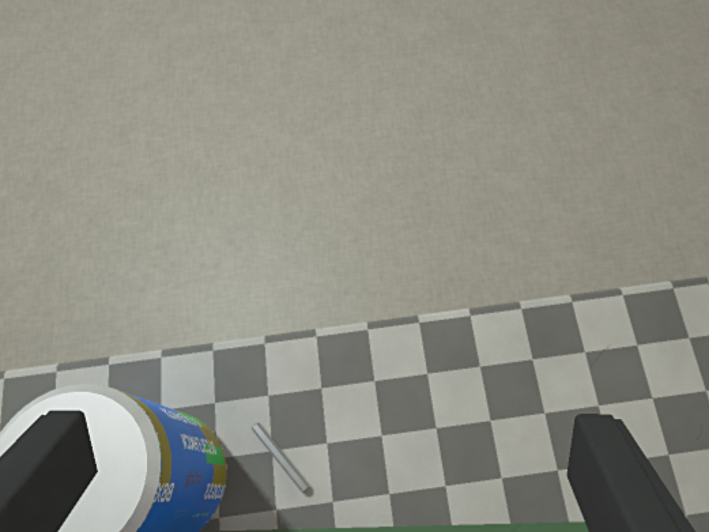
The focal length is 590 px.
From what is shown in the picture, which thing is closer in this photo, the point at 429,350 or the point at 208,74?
the point at 429,350

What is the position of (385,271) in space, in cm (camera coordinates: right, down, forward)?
(6.6, 1.1, 124.0)

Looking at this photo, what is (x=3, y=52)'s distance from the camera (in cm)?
150.6

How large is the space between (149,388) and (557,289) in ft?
3.272

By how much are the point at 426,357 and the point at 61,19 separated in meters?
1.561

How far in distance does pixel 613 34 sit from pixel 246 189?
950mm

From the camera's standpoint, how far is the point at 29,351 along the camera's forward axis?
4.028 ft

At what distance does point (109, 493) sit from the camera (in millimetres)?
239

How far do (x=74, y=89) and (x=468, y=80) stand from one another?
942 millimetres

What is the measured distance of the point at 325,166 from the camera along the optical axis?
1.337m

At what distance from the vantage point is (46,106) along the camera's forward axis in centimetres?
144.0

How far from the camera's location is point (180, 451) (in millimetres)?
272

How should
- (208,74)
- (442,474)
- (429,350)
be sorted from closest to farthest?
(442,474) → (429,350) → (208,74)

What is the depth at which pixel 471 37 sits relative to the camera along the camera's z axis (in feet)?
4.718

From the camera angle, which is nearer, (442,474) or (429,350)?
(442,474)

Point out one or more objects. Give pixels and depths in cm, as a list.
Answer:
- can (135, 478): 24.0 cm

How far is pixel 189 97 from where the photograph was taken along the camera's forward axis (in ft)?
4.676

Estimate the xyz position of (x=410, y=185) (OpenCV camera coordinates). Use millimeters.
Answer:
(124, -177, 1307)
